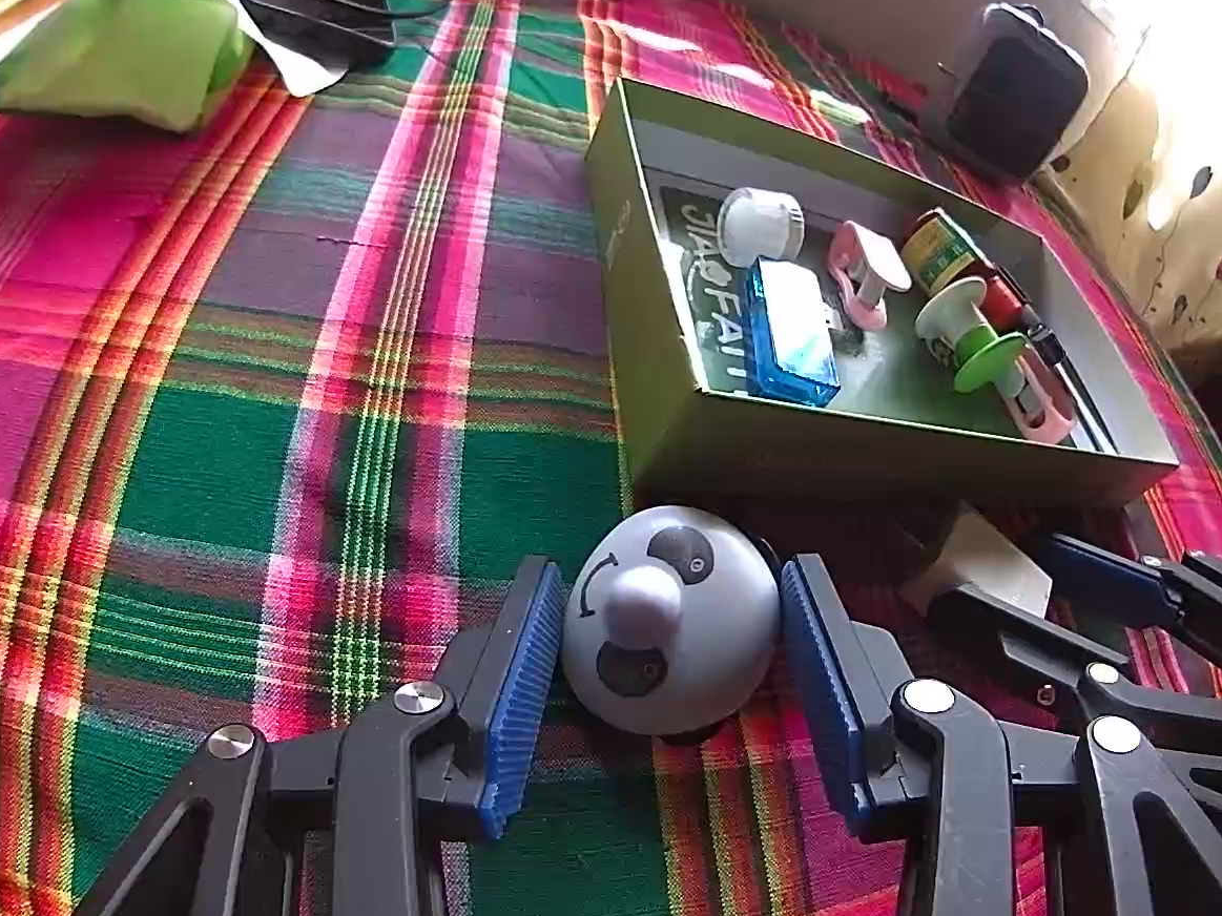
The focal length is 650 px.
Query: what depth is the green shallow box at
Give it in inches. A rough figure will do. Don't use digits.
Result: nine inches
Query: narrower than 3.7 inches, the grey dome-shaped panda-face toy?
Result: yep
